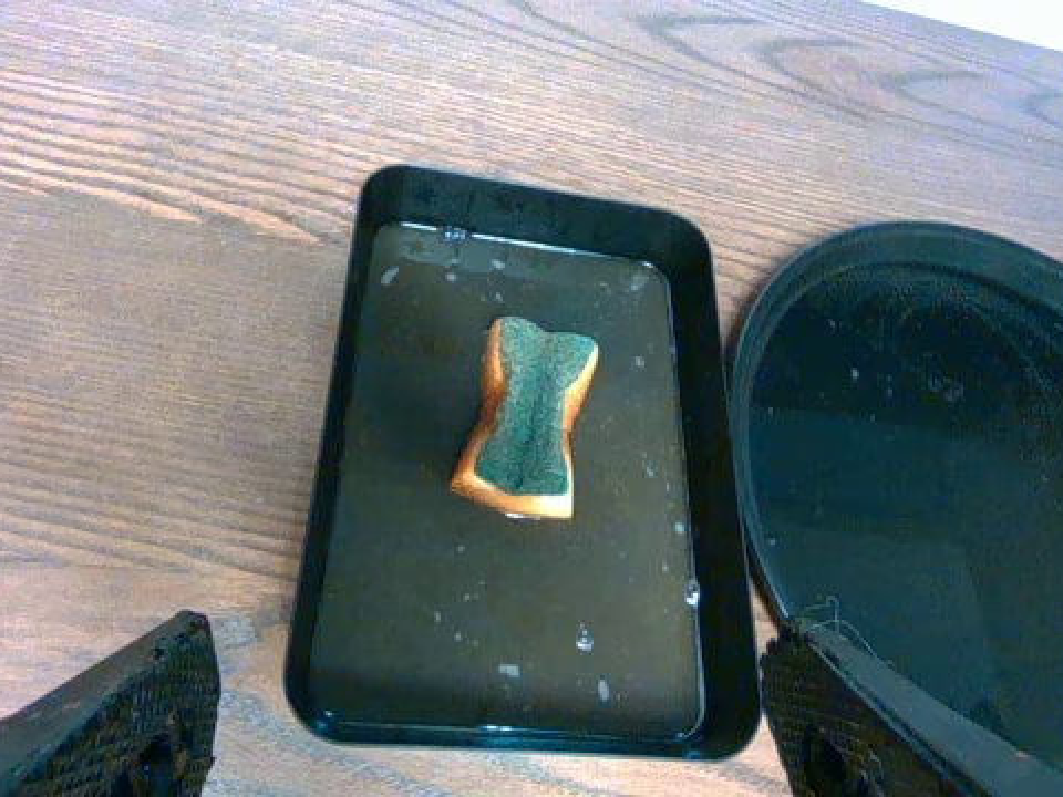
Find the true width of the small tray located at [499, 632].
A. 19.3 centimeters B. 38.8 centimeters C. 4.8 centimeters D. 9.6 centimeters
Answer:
A
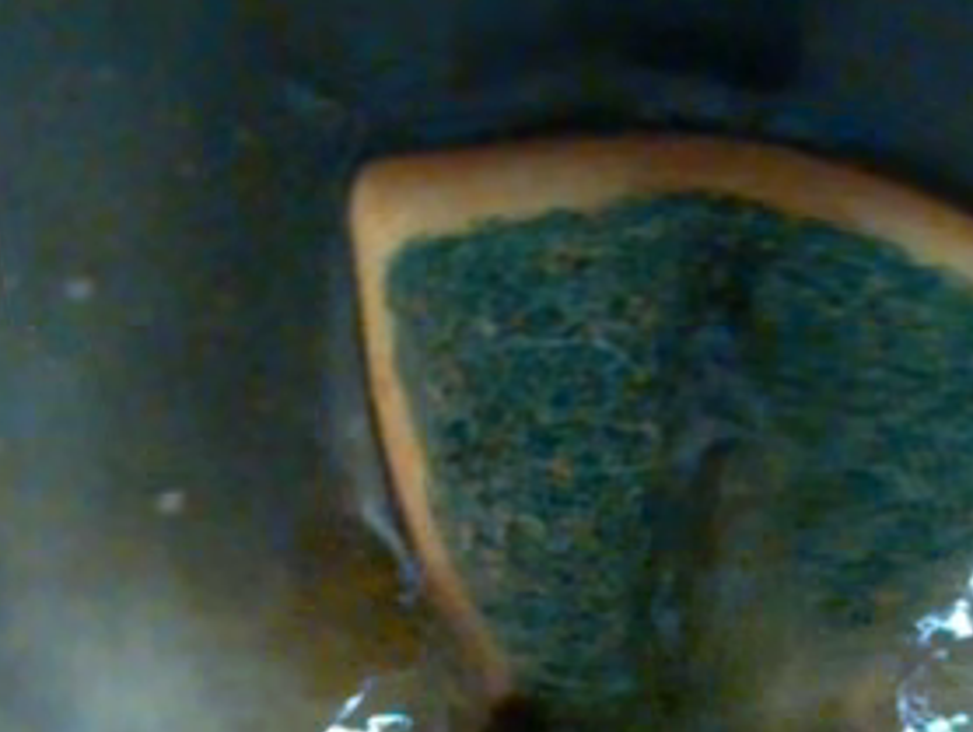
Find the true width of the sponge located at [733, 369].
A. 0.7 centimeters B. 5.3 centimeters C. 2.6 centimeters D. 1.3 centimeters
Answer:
B
